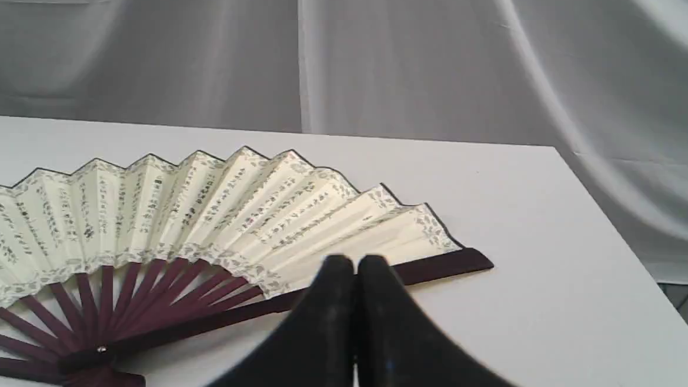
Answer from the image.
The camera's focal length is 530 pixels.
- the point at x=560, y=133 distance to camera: 5 ft
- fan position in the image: x=195, y=217
